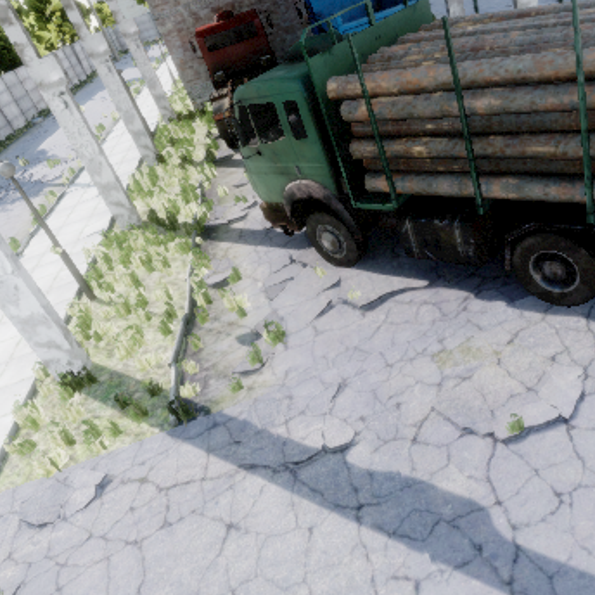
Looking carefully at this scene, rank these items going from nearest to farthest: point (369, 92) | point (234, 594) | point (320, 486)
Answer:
point (234, 594), point (320, 486), point (369, 92)

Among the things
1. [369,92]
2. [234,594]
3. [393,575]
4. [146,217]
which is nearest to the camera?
[393,575]

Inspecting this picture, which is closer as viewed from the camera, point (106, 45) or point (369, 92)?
point (369, 92)

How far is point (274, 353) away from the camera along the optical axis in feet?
30.6

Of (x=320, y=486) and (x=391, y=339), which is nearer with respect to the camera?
(x=320, y=486)

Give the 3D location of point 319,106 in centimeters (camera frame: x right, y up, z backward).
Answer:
(39, 309, -882)

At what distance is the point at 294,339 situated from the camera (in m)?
9.43

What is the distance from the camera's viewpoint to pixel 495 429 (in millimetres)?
6406

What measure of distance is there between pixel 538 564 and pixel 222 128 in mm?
17494

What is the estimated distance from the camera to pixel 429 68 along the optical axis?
6697mm

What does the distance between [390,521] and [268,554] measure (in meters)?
1.39

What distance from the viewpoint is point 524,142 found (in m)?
6.32

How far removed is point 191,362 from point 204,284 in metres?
2.51

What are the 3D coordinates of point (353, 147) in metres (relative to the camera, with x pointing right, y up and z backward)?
(0.89, 2.29, -8.31)

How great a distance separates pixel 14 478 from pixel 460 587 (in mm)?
6971

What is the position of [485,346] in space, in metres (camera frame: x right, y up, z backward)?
(2.67, -0.69, -7.57)

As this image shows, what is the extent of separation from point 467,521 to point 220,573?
277 cm

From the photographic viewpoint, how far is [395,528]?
5.96 m

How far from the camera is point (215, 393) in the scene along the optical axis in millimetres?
9018

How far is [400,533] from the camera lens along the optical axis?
5.89 metres

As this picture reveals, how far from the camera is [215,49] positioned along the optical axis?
79.5 ft

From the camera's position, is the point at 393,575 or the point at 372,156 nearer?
the point at 393,575

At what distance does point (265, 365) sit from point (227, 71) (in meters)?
18.8
